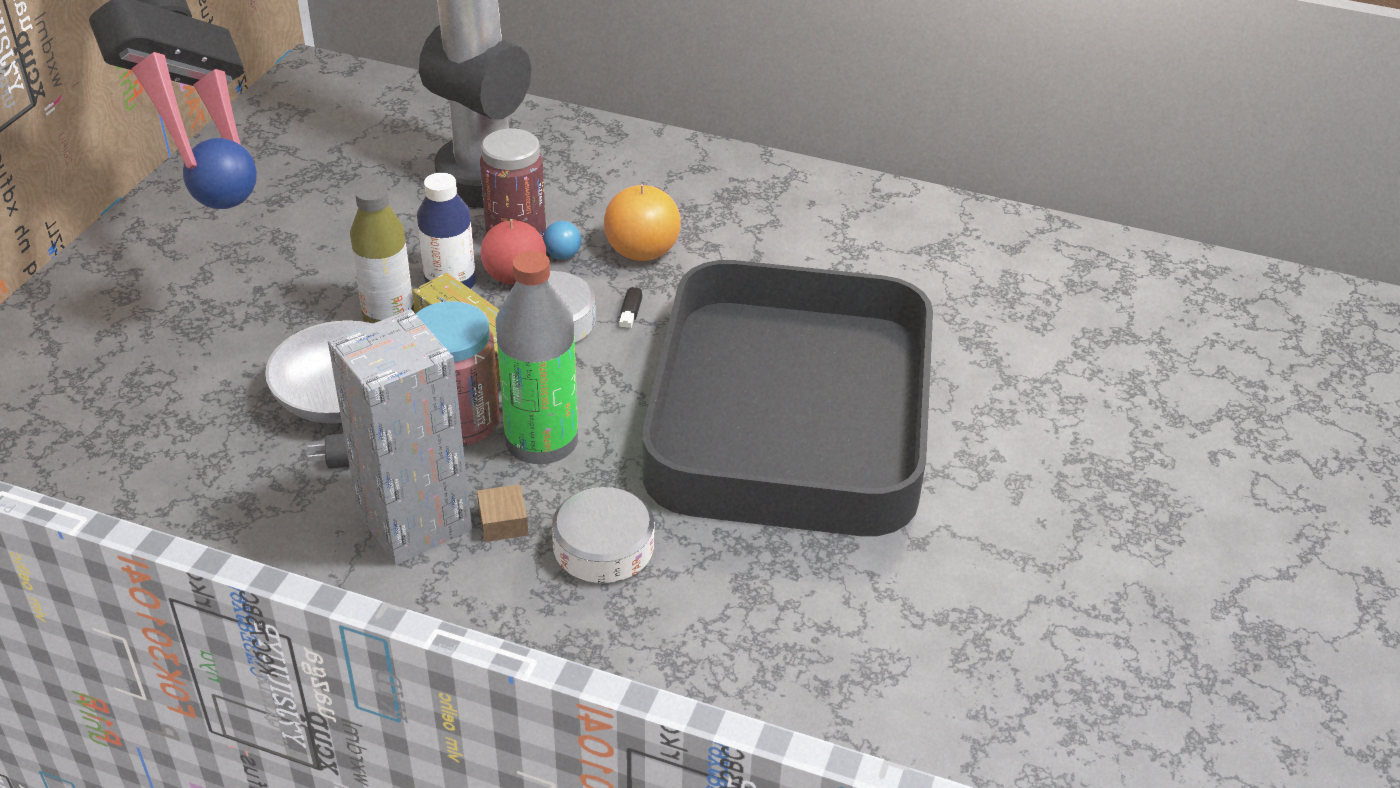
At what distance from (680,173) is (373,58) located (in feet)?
1.639

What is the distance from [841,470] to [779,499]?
95 mm

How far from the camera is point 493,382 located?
4.553 feet

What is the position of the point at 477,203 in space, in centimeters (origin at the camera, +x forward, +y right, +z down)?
(168.0, -23.9, -20.5)

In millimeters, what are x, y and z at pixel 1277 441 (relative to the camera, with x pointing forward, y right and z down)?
(1440, 533, 44)

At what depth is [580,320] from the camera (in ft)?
4.933

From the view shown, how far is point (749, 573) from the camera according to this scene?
130.4 cm

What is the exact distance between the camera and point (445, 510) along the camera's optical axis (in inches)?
51.14

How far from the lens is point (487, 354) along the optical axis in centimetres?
135.9

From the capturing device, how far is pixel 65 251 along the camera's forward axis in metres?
1.613

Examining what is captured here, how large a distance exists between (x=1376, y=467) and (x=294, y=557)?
962mm

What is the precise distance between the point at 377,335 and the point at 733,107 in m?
0.751

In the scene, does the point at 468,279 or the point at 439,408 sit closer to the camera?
the point at 439,408

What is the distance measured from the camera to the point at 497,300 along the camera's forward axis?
1.569 m

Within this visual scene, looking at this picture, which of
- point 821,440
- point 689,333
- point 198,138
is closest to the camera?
point 821,440

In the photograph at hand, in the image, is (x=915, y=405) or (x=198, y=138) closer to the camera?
(x=915, y=405)

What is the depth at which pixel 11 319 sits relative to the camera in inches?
60.19
